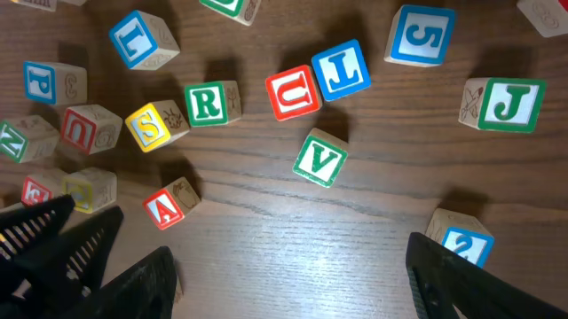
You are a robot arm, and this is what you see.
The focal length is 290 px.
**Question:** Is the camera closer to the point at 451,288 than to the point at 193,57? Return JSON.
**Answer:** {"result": true}

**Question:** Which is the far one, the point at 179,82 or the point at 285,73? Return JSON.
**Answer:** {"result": "point at 179,82"}

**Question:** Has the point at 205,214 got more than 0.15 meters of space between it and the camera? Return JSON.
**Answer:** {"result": true}

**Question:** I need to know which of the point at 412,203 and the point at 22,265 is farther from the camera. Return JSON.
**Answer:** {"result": "point at 412,203"}

